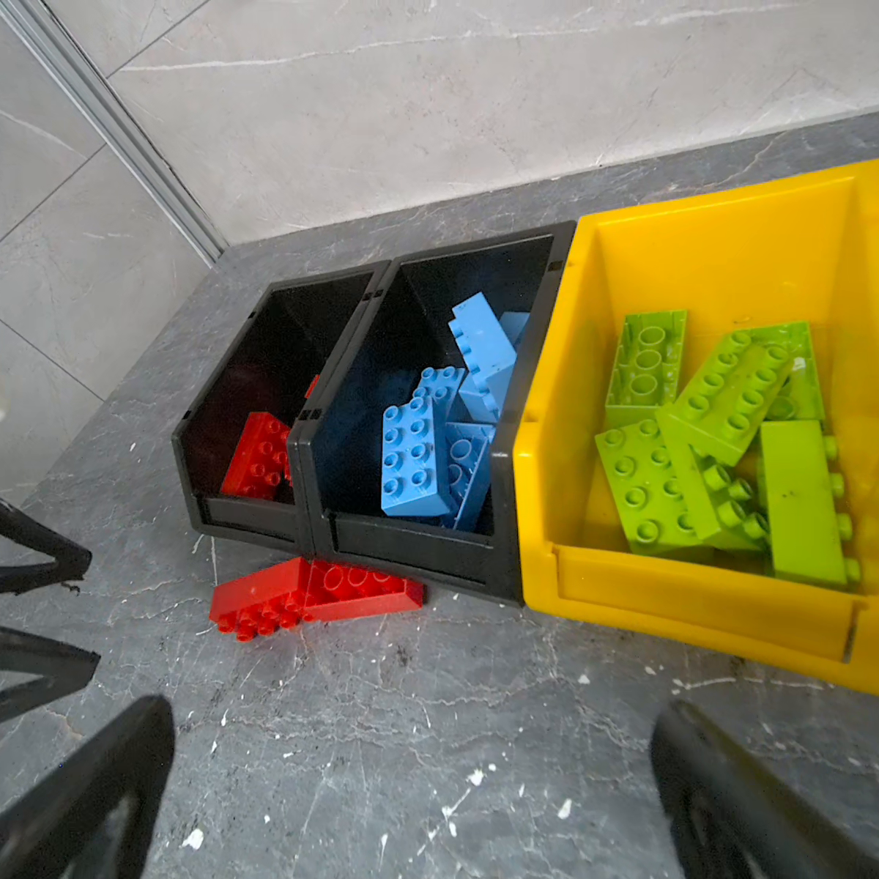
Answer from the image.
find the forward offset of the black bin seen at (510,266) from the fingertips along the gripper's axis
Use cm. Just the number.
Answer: 23.5
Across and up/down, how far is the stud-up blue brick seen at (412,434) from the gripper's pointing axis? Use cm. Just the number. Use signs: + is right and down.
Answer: 0.1, 3.2
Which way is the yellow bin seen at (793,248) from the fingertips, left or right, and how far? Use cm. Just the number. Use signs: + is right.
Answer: 17.4
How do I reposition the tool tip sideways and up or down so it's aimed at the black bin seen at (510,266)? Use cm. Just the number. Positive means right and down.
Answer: 5.9, -4.2
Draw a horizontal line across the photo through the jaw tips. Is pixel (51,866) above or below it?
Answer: below
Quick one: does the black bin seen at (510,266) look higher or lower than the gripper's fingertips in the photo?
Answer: higher
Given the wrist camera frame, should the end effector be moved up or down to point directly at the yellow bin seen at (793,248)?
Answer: up
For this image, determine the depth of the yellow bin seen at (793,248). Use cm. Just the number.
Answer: 22.2
